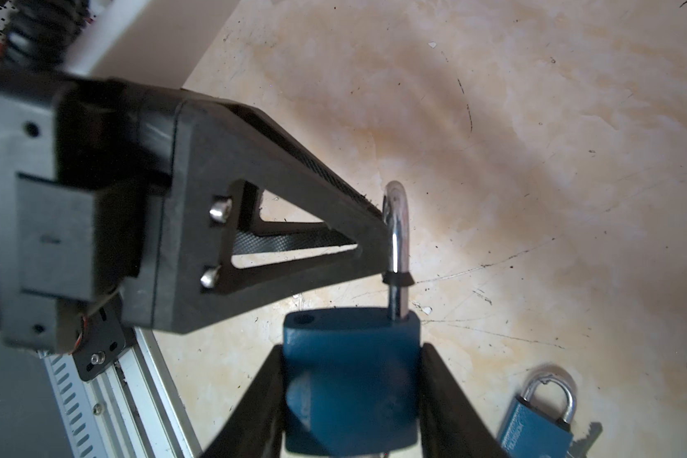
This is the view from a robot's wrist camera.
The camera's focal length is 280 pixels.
Sweeping upward from the bottom border of the picture, would the blue padlock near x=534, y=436 be reached before the silver shackle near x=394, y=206?
=> yes
After an up-down flip of the picture, where would the blue padlock sit relative to the silver shackle: right or left?
=> right
When the silver shackle and the blue padlock are slid together sideways, which edge of the blue padlock makes contact, left or right?
=> left
If the photo is rotated 90 degrees clockwise, which ends up farther right: the blue padlock or the silver shackle?
=> the silver shackle
To get the silver shackle sharp after focusing on the blue padlock, would the focus have to move closer in?
=> yes
